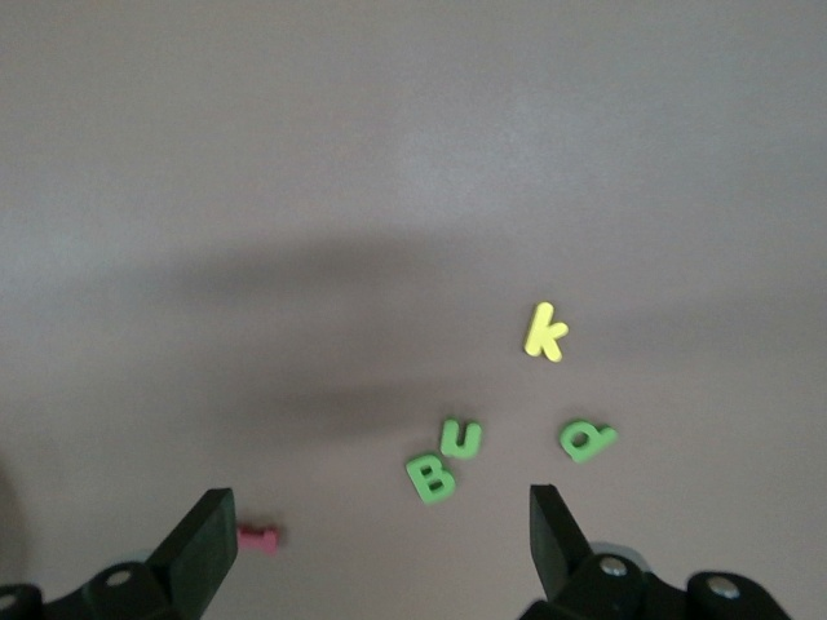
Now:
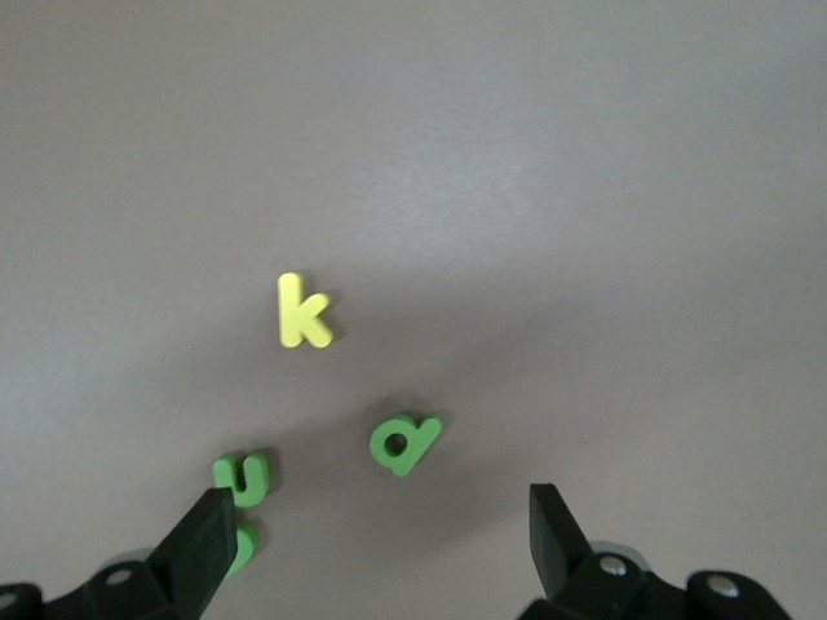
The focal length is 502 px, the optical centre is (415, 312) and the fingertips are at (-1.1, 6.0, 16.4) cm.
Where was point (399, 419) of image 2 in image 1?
[587, 422]
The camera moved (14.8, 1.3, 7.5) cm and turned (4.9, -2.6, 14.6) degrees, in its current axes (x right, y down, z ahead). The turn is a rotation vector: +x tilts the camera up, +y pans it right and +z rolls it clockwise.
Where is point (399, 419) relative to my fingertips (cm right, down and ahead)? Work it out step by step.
In image 1: (587, 422)
Lens distortion: small
Without the rotation = (587, 422) rotated by (-4.9, 2.6, -14.6) degrees = (645, 418)
Shift in x = 645 - 399 = 246 px
Pixels from centre = 645 - 415 = 230 px
Depth = (focal length * move right - pixels from centre * move ahead) / shift = (502 * 14.8 - 230 * 7.5) / 246 = (7429.6 - 1725) / 246 = 5704.6 / 246 = 23.2 cm
Right of the camera = (x - centre x) * depth / focal length = (399 - 415) * 23.2 / 502 = -0.7 cm
Down from the camera = (y - centre y) * depth / focal length = (419 - 312) * 23.2 / 502 = 4.9 cm
From the fingertips = (right, down, depth) - fingertips = (-0.7, 4.9, 23.2) - (-1.1, 6.0, 16.4) = (0.4, -1.1, 6.8) cm
Between the fingers? no
